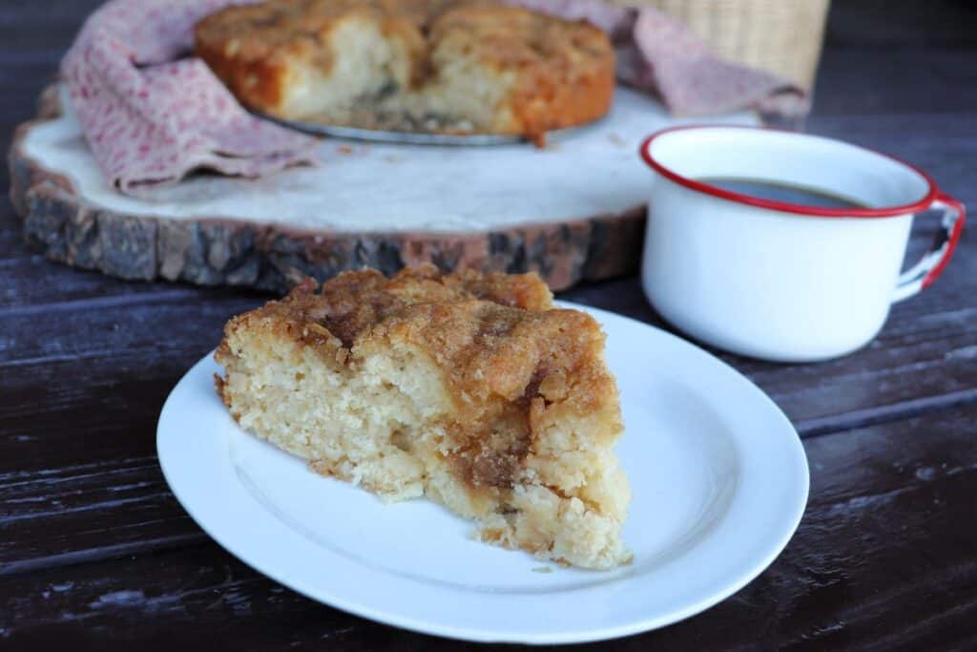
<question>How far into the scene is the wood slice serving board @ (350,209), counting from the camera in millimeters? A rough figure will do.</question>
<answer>Roughly 610 mm.</answer>
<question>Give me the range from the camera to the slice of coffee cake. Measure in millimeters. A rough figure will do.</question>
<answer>It's roughly 462 mm from the lens.</answer>
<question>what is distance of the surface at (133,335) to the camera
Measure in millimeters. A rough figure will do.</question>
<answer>Its depth is about 560 mm.</answer>
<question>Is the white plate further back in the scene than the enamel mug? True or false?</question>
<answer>false</answer>
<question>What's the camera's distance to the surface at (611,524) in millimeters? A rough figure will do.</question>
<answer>Depth: 433 mm.</answer>
